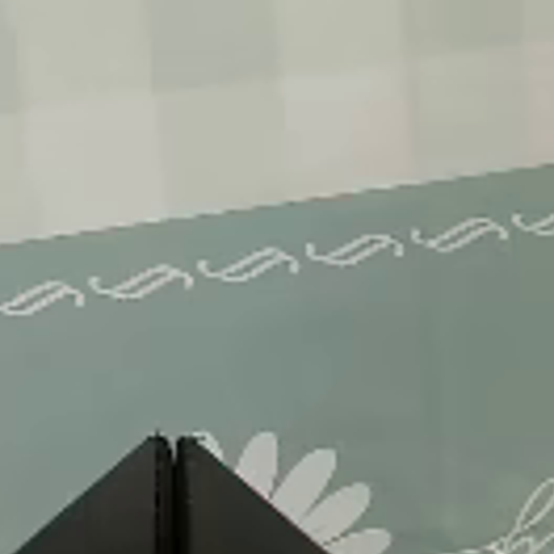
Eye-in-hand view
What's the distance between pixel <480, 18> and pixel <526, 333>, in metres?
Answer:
approx. 0.107 metres
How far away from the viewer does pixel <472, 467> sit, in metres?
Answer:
approx. 0.361 metres
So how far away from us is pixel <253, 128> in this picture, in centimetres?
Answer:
approx. 32.0 centimetres
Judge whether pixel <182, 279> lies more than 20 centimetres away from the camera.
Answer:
yes
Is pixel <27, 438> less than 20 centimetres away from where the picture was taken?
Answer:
no
